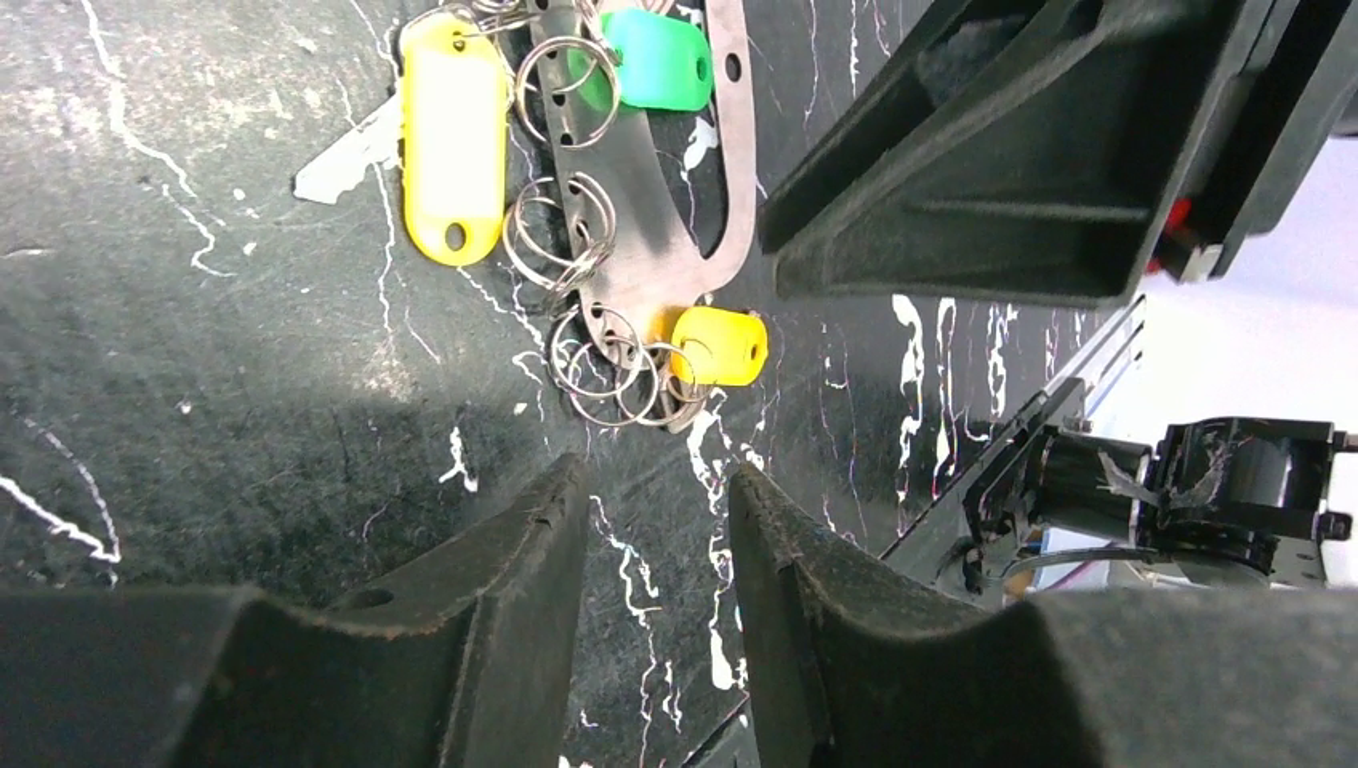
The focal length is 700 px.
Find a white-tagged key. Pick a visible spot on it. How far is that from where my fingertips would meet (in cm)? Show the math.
Where the fingertips would meet: pixel (655, 473), depth ≈ 14.9 cm
White-tagged key: pixel (332, 175), depth ≈ 12.9 cm
Ahead = object depth − fingertip depth = 12.9 − 14.9 = -2.0 cm
Right of the fingertips ≈ -6.0 cm
Down from the fingertips ≈ -5.8 cm
Distance = √(ahead² + right² + down²) = √((-2.0)² + (-6.0)² + (-5.8)²) = 8.6 cm
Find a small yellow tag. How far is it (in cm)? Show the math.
Pixel: (455, 84)
Edge pixels: (404, 140), (505, 138)
Apparent span = √((505 − 404)² + (140 − 138)²) = 101 px
Physical span ≈ 2.1 cm
Depth = focal length × physical span / apparent span = 700 × 2.1 / 101 = 14.6 cm
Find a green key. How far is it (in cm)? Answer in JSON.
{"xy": [662, 47], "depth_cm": 17.3}
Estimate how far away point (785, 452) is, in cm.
24.9
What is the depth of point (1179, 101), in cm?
13.0
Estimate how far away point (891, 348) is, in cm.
29.7
